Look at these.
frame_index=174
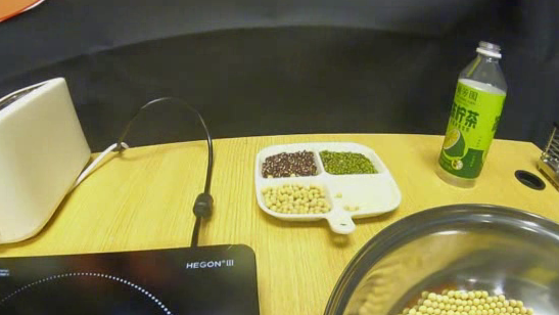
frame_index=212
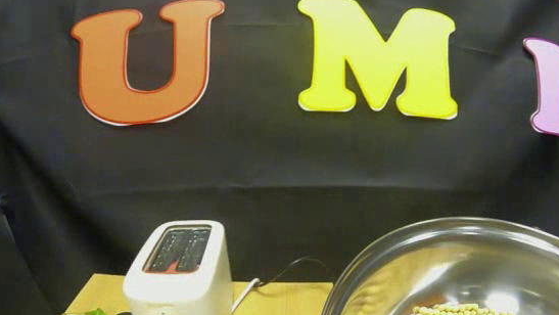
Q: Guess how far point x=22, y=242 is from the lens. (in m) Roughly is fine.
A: 0.60 m
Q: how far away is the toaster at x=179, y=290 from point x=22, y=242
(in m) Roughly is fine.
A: 0.61 m
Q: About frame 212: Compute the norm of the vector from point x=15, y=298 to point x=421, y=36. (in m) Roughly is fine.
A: 1.10 m
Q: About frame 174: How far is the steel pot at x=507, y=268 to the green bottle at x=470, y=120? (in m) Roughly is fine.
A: 0.19 m
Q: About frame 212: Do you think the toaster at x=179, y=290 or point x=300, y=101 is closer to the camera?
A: the toaster at x=179, y=290
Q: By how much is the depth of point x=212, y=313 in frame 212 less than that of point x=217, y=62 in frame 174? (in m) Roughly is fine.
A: 0.19 m
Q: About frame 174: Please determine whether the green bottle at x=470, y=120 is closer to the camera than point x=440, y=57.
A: yes
